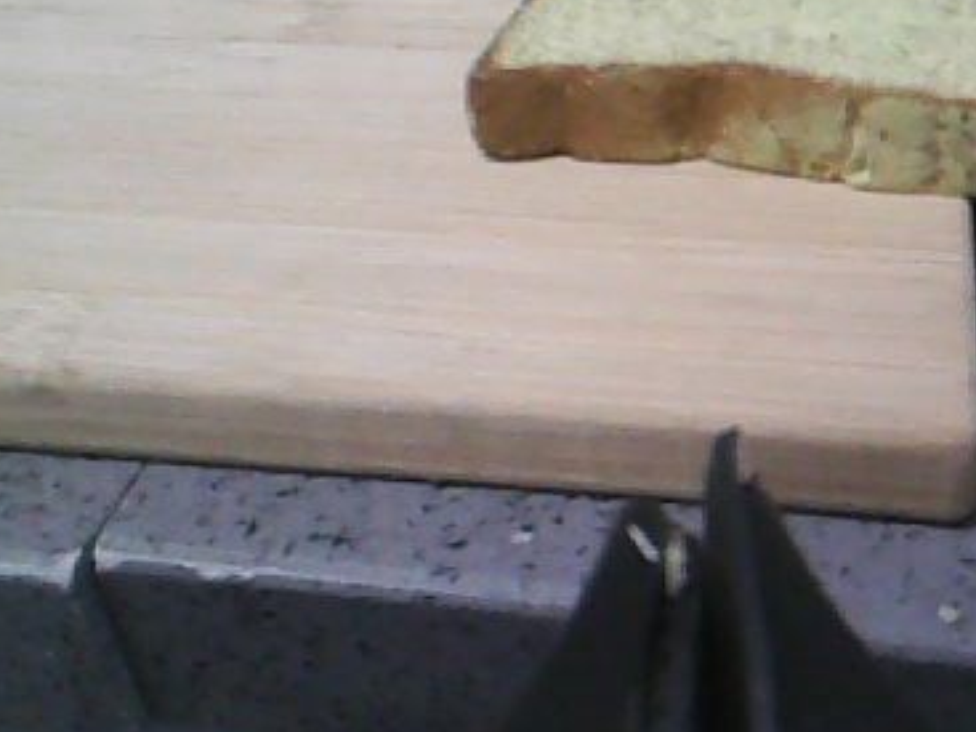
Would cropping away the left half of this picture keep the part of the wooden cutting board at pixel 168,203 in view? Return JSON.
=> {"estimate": "no"}
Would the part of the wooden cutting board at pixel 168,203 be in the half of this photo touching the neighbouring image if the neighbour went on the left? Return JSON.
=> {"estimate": "yes"}
